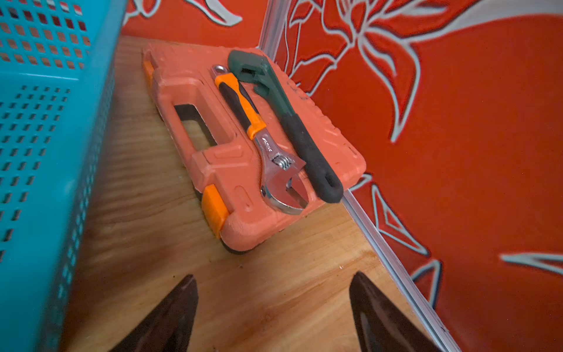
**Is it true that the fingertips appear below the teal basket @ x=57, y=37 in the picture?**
yes

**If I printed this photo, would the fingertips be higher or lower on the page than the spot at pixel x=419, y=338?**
higher

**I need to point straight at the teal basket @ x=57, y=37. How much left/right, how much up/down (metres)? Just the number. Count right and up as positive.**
-0.246, 0.115

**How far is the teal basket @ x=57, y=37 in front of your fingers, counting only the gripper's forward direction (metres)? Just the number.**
0.194

